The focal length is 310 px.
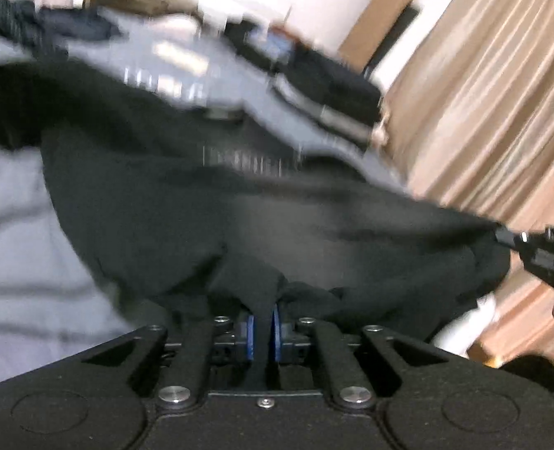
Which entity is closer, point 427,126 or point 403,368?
point 403,368

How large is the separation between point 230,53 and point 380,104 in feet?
2.564

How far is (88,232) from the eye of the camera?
0.204m

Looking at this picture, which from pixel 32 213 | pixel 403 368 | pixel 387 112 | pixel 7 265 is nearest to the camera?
pixel 403 368

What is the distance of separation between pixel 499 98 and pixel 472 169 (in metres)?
0.432

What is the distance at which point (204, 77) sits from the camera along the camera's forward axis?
0.748 m

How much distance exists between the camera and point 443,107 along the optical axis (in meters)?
1.473

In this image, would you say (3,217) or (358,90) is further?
(358,90)

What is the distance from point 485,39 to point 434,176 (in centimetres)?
91.2

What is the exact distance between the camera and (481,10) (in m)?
1.202

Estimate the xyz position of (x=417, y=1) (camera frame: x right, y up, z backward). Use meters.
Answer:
(1.022, 1.607, -1.621)

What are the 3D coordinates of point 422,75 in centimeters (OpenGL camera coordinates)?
(90.1, 91.9, -159.4)

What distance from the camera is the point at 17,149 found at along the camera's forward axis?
222 millimetres

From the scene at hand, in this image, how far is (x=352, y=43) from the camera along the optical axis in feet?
6.367

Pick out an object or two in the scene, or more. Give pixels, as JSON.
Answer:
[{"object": "black T-shirt", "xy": [196, 205]}]

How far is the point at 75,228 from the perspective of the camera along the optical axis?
0.206 metres

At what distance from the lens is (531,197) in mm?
1071

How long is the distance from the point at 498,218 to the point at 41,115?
162.9 cm
